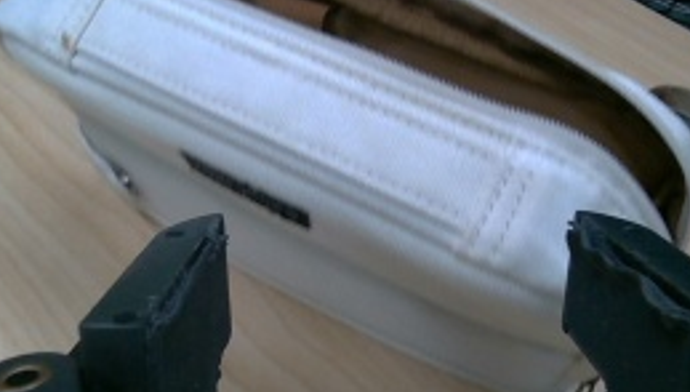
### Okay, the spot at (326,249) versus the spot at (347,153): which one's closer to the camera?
The spot at (347,153).

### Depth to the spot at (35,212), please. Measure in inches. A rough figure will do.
9 in.

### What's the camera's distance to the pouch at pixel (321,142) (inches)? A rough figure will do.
6 in.

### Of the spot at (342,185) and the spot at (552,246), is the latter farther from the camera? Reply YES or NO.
NO.

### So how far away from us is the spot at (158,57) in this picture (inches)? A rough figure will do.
7 in.

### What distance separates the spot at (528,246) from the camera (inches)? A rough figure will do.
5 in.

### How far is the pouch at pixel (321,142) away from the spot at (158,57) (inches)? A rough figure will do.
2 in.

